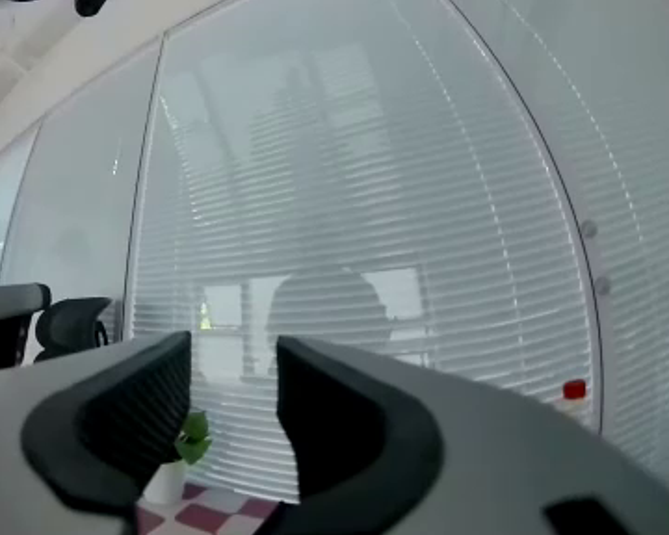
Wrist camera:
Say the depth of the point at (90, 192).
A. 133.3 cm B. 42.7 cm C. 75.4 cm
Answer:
C
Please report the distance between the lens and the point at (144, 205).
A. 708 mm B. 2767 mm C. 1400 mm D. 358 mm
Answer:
A
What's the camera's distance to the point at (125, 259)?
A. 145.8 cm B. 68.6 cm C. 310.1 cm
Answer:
B
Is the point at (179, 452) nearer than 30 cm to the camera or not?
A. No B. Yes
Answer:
A
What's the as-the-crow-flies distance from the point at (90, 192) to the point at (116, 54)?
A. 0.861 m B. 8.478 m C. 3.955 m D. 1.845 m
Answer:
A
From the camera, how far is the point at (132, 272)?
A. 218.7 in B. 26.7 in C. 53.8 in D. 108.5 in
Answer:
B
